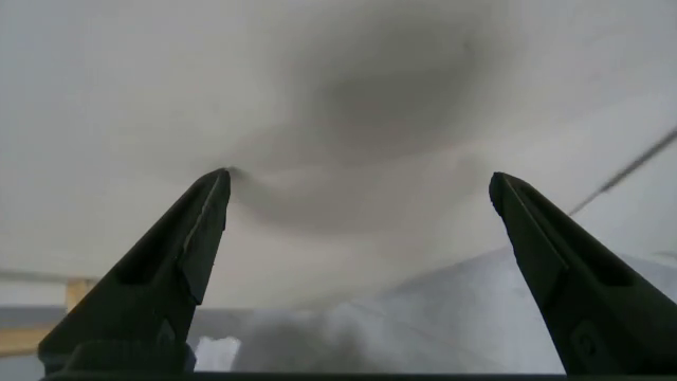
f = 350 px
From point (x=494, y=349), how far is point (x=531, y=332), in mm? Number only. 70
From point (x=452, y=316), how far is point (x=246, y=338), in mm? Number only. 442
From point (x=414, y=358), how far is point (x=339, y=360), in mm? Number only. 149
I'd like the distance from the camera to point (x=400, y=359). Measure in mm. Number only. 656
Please verify whether the lens is less than 1000 mm from point (x=246, y=338). Return a boolean. true
Tell me how far into the scene point (x=531, y=332) sits, measured from the camera. Measure in mm. Number only. 602
How far does the camera sit from point (x=339, y=360), in mm? Number only. 690
What's the distance to point (x=414, y=358) from the camera position, in mm? Number only. 649
